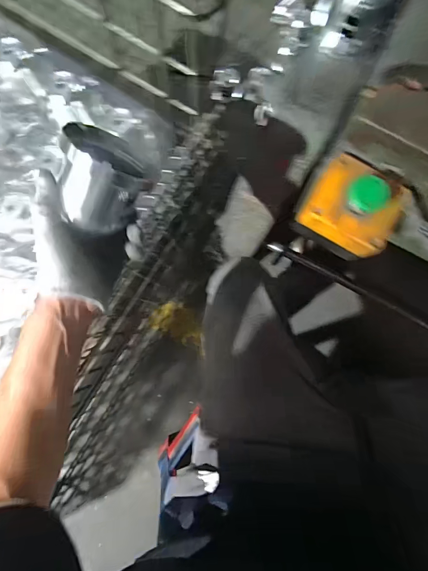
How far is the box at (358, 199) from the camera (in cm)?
33.8
